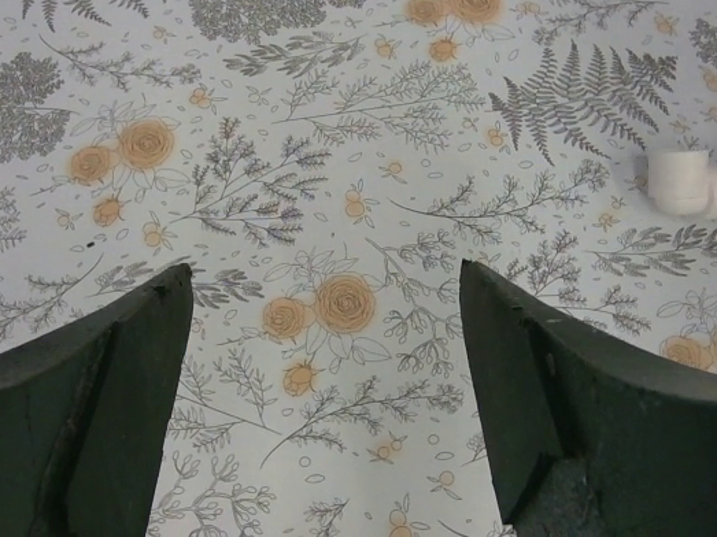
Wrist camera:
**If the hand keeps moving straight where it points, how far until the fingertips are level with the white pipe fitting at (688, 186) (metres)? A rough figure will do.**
About 0.16 m.

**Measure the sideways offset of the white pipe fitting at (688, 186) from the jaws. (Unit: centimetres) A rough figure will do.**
About 24 cm right.

